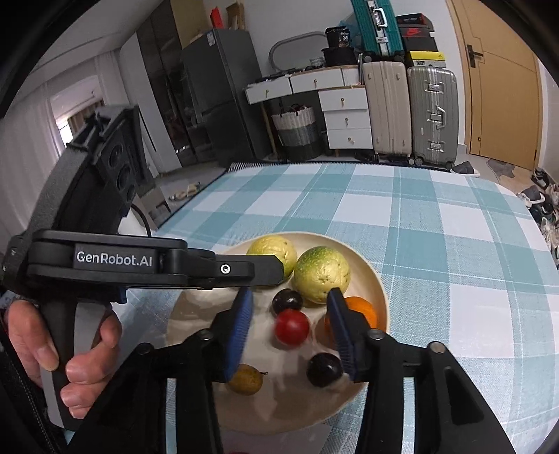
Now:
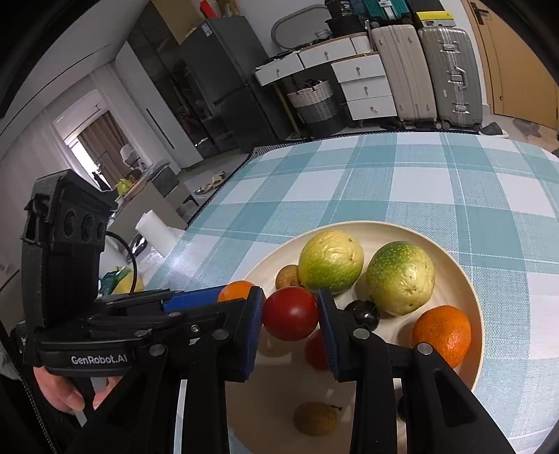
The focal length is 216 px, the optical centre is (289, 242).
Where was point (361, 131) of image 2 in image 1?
[334, 160]
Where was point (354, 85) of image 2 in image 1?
[336, 115]
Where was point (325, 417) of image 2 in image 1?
[250, 376]
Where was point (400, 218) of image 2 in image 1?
[338, 234]
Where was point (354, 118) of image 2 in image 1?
[330, 146]
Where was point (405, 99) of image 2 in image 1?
[382, 133]
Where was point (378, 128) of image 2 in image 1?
[352, 159]
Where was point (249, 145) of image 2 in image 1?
[226, 160]
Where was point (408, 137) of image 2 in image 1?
[366, 168]
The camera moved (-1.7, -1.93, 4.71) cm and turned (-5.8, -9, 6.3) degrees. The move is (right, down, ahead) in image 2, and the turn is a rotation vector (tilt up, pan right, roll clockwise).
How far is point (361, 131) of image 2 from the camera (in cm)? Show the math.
Same point in image 1: (334, 160)
Lens distortion: too large to triangulate
Depth ≈ 137.3 cm
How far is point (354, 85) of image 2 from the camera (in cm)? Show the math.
Same point in image 1: (336, 115)
Lens distortion: too large to triangulate
Depth ≈ 112.1 cm
